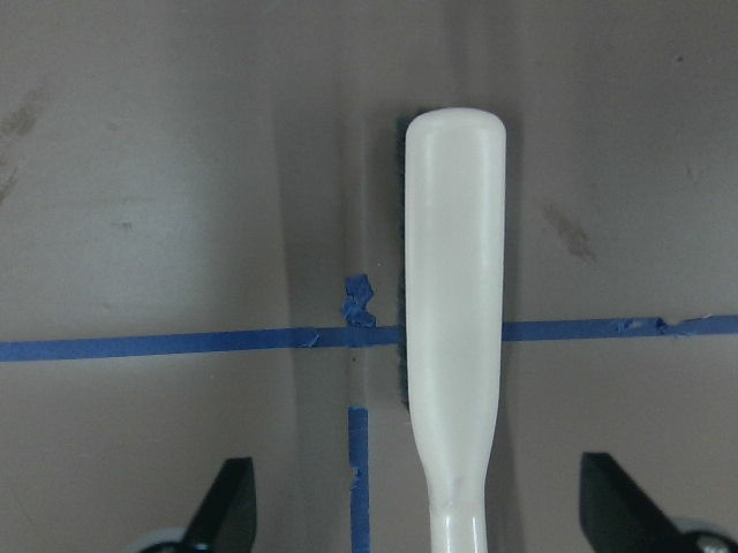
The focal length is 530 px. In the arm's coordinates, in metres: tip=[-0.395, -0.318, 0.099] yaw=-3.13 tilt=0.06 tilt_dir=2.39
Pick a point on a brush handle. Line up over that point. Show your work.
Brush handle: at (454, 154)
Going straight down, the gripper lands at: (388, 359)
Gap right in the image ≈ 0.022 m
Gap up in the image ≈ 0.096 m
Image right, in the arm's axes = (cos(yaw), sin(yaw)) = (cos(-3.13), sin(-3.13)) = (-1.000, -0.012)
Image up, in the arm's axes = (-sin(yaw), cos(yaw)) = (0.012, -1.000)
Move = gap right × image right + gap up × image up = 0.022 × (-1.000, -0.012) + 0.096 × (0.012, -1.000) = (-0.021, -0.096) m
Target = tip + move = (-0.395, -0.318) + (-0.021, -0.096) = (-0.416, -0.414) m
Distance to move = √((-0.021)² + (-0.096)²) = 0.098 m
Already lined up (within 0.02 m)? 0.098 ≥ 0.02, so no
